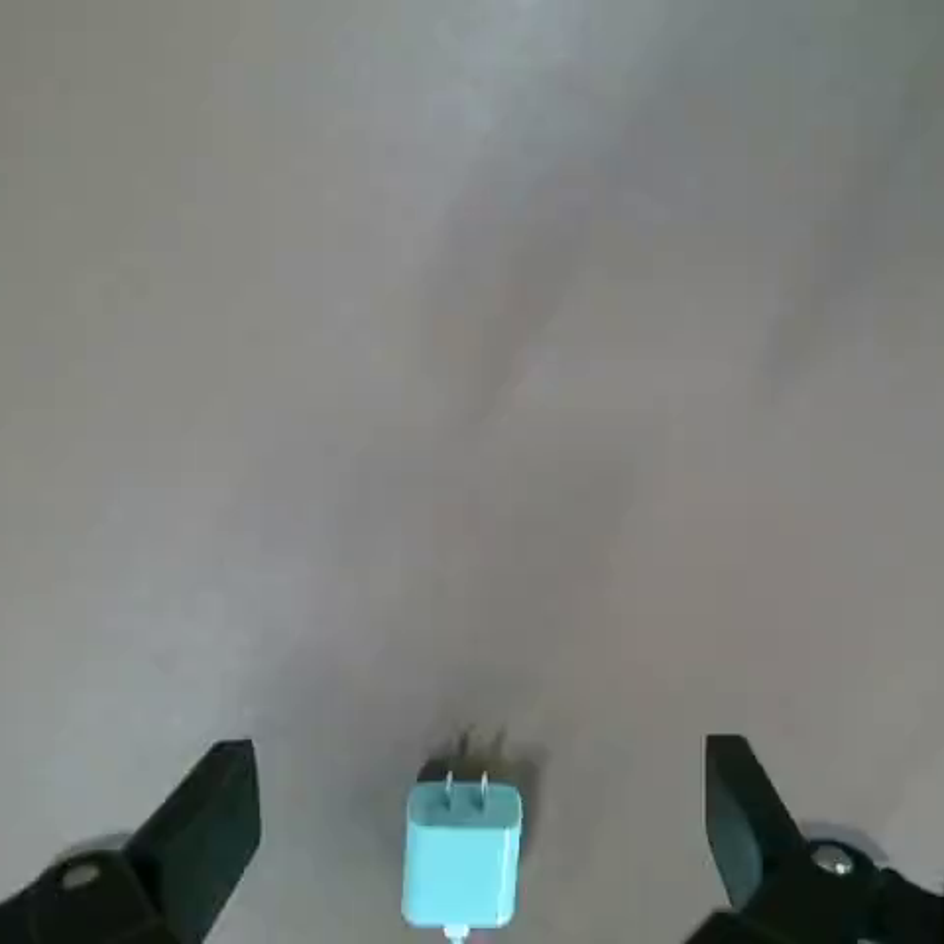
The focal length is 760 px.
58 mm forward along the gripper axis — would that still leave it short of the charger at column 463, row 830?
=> Yes.
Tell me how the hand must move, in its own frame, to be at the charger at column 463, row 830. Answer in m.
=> Left: 0.016 m / down: 0.085 m / forward: 0.106 m.
